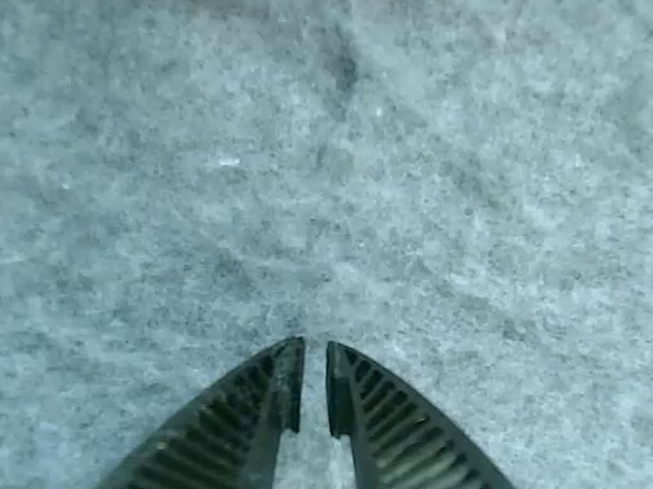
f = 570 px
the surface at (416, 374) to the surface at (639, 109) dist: 3.4 inches
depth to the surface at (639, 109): 5.6 inches
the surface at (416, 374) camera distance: 5.2 inches
